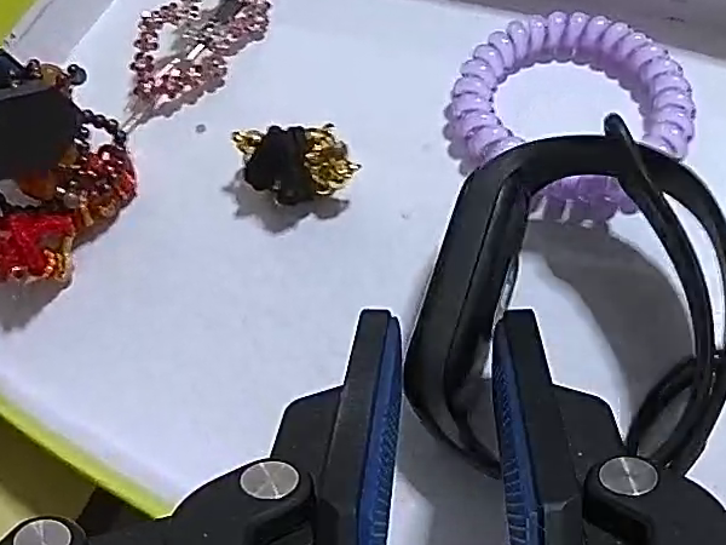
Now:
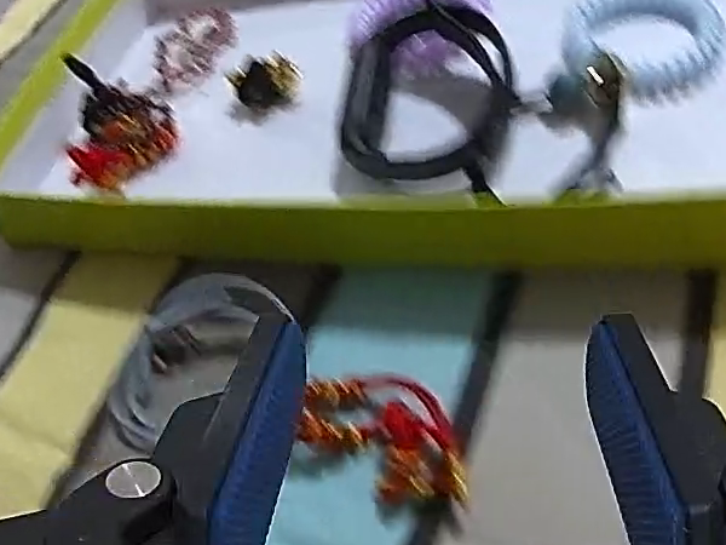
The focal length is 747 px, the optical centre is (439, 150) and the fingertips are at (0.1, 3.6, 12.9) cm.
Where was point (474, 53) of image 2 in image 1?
[666, 235]
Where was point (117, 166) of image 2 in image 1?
[51, 237]
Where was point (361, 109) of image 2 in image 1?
[456, 317]
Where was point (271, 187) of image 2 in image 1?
[269, 361]
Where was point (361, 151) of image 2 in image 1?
[442, 428]
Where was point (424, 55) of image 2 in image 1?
[575, 194]
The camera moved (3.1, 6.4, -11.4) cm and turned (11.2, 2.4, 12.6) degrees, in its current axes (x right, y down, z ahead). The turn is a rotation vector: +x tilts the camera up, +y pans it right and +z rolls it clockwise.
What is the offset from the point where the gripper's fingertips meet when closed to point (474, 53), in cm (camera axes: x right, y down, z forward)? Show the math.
Same point in image 1: (666, 235)
Lens distortion: small
Without the rotation = (666, 235) rotated by (-11.2, -2.4, -12.6) degrees = (669, 334)
Parallax in y = 334 - 53 = 281 px
Pixels from centre = 334 - 150 = 184 px
Depth = (focal length * move down - pixels from centre * move ahead) / parallax = (747 * 6.4 - 184 * (-11.4)) / 281 = (4780.8 - (-2097.6)) / 281 = 6878.4 / 281 = 24.5 cm
Right of the camera = (x - centre x) * depth / focal length = (474 - 439) * 24.5 / 747 = 1.1 cm
Down from the camera = (y - centre y) * depth / focal length = (53 - 150) * 24.5 / 747 = -3.2 cm
From the fingertips = (right, down, depth) - fingertips = (1.1, -3.2, 24.5) - (0.1, 3.6, 12.9) = (1.0, -6.8, 11.6) cm
Would closing now pinch that exact spot? no
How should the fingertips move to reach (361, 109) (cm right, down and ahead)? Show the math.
Same point in image 1: (456, 317)
Lens distortion: small
Without the rotation = (456, 317) rotated by (-11.2, -2.4, -12.6) degrees = (480, 473)
Parallax in y = 473 - 109 = 364 px
Pixels from centre = 473 - 150 = 323 px
Depth = (focal length * move down - pixels from centre * move ahead) / parallax = (747 * 6.4 - 323 * (-11.4)) / 364 = (4780.8 - (-3682.2)) / 364 = 8463 / 364 = 23.2 cm
Right of the camera = (x - centre x) * depth / focal length = (361 - 439) * 23.2 / 747 = -2.4 cm
Down from the camera = (y - centre y) * depth / focal length = (109 - 150) * 23.2 / 747 = -1.3 cm
From the fingertips = (right, down, depth) - fingertips = (-2.4, -1.3, 23.2) - (0.1, 3.6, 12.9) = (-2.5, -4.9, 10.3) cm
Would closing now pinch that exact spot? no
